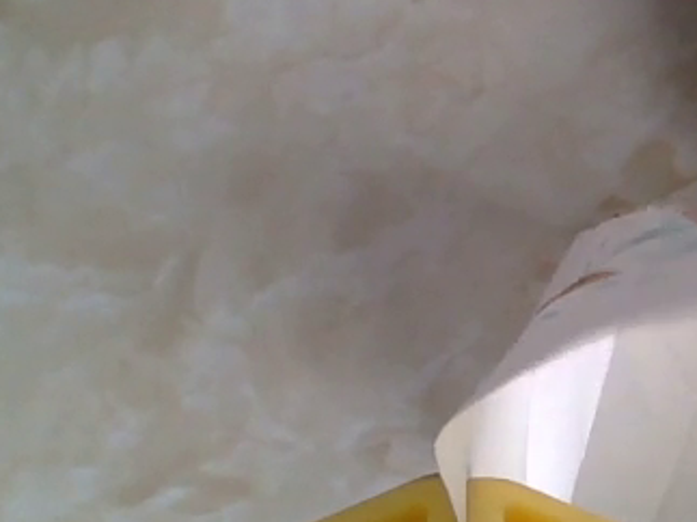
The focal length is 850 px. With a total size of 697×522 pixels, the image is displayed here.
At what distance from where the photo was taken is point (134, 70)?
0.342 metres

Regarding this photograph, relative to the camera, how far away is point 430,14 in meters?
0.332

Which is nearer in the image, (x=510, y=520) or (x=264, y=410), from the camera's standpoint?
(x=510, y=520)

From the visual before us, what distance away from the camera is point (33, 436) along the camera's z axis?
34.7cm

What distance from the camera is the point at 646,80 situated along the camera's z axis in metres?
0.324

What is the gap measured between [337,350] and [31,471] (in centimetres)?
12.6

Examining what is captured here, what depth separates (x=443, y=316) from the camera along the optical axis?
0.332m

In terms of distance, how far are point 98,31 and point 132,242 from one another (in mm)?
84

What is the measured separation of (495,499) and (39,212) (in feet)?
0.974

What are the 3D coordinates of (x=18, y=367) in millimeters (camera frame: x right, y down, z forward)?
(-126, 40, 347)

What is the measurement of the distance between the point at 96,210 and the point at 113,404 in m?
0.075

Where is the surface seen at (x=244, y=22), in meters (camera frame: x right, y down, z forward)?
(-0.040, -0.094, 0.338)

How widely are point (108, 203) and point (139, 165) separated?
0.019 metres

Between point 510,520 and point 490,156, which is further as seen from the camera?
point 490,156

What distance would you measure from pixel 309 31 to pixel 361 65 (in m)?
0.025

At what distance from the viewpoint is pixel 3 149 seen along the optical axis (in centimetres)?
34.7

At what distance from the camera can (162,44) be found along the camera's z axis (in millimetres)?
341

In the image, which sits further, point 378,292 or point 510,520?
point 378,292

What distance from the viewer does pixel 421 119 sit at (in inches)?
13.08

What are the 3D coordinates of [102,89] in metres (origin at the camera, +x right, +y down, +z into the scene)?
(-0.095, -0.068, 0.344)

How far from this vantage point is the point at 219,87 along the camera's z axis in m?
0.339
